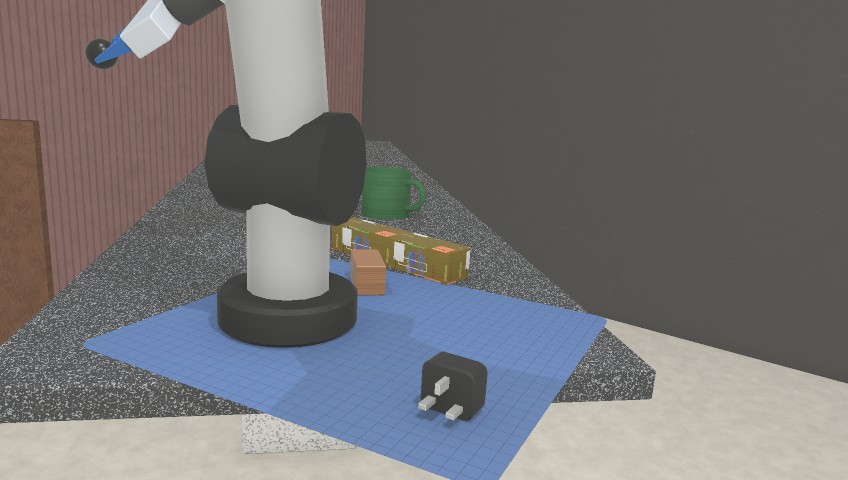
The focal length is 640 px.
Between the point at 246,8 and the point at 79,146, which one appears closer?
the point at 246,8

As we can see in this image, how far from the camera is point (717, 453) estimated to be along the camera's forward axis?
2.156 m

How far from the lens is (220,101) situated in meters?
3.236

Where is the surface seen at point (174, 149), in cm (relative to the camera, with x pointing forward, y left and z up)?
(308.1, 119.6, 43.4)

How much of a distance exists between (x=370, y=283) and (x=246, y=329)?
174 mm

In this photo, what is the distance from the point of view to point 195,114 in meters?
3.136

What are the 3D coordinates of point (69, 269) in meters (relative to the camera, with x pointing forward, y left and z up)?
(2.785, 1.536, -0.128)

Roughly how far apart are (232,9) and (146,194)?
2762 mm

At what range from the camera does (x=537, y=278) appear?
80.1 cm

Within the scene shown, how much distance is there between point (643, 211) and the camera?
3.143 meters

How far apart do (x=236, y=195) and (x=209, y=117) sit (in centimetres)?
285.6

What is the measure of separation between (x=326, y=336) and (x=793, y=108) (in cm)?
276.2

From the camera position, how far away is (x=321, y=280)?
1.929 feet

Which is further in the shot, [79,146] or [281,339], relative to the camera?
[79,146]

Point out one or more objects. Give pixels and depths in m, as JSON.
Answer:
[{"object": "block", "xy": [368, 272], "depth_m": 0.694}, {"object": "ball", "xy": [96, 51], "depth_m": 0.830}]

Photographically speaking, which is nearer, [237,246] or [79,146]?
[237,246]

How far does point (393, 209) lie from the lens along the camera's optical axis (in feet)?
3.509

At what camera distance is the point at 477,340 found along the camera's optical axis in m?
0.599
